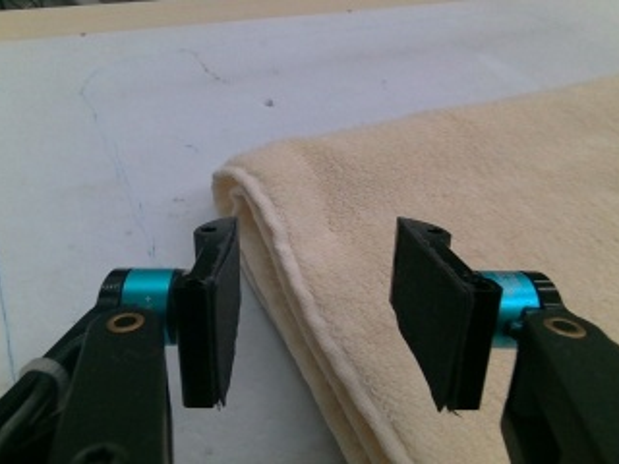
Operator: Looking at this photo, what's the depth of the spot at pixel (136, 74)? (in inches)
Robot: Around 9.0 inches.
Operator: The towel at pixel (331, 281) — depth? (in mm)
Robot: Depth: 142 millimeters.
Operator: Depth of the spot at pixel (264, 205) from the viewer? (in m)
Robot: Around 0.146 meters.
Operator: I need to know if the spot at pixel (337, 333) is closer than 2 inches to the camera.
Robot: no
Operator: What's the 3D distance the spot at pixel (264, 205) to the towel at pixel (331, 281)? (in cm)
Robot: Best guess: 3.5 centimeters.
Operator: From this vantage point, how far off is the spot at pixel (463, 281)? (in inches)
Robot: It's 3.0 inches away.
